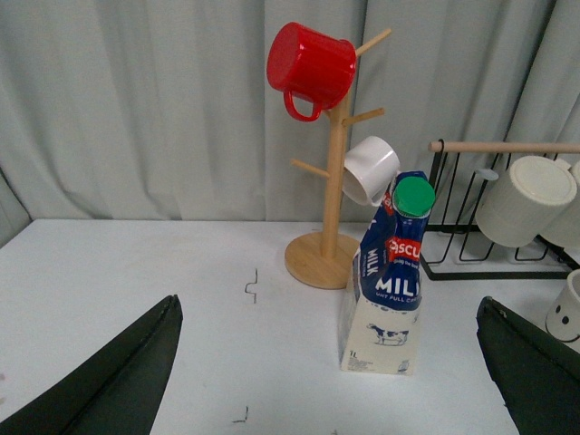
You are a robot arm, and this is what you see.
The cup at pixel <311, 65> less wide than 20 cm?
yes
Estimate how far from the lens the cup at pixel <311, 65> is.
34.2 cm
